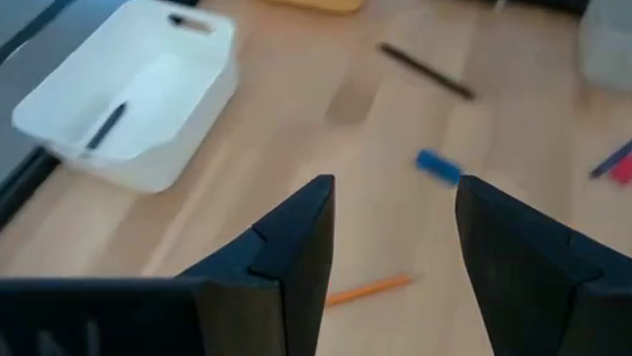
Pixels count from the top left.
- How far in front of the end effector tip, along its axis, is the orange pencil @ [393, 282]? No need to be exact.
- ~22 cm
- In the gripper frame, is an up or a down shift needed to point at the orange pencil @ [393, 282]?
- down
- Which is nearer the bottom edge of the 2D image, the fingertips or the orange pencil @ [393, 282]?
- the orange pencil @ [393, 282]
